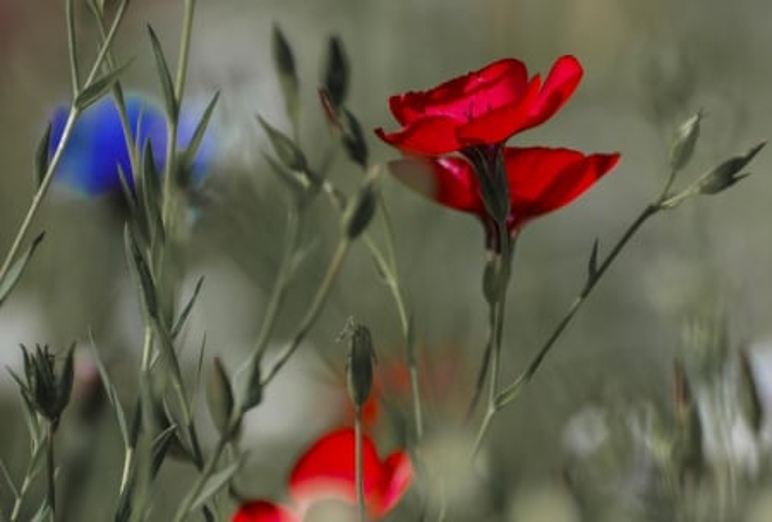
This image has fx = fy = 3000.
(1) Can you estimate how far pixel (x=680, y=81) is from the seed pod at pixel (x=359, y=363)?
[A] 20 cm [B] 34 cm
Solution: A
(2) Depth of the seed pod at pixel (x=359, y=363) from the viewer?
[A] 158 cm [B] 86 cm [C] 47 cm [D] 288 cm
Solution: C
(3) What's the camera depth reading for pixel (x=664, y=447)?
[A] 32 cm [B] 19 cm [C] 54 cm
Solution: C
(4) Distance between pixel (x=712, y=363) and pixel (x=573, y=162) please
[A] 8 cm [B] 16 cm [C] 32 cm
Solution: A
